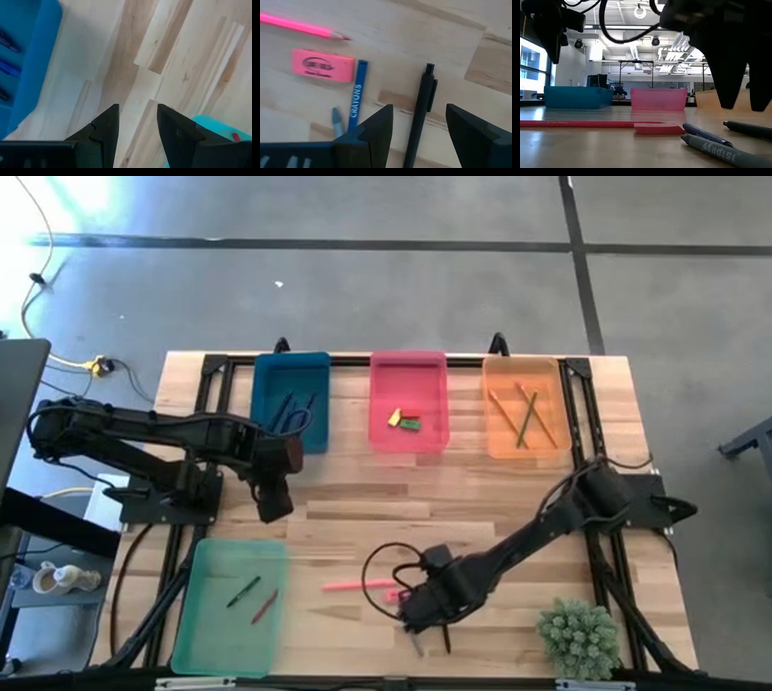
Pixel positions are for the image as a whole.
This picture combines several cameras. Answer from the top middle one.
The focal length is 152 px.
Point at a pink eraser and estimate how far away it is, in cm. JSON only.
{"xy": [322, 63], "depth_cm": 12.5}
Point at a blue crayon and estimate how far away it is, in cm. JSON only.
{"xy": [356, 95], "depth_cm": 12.9}
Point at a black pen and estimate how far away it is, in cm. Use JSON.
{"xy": [420, 109], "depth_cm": 12.9}
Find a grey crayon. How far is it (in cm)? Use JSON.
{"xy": [336, 121], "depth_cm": 14.0}
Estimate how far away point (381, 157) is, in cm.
7.5
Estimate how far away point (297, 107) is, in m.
0.142
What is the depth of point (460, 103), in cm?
12.9
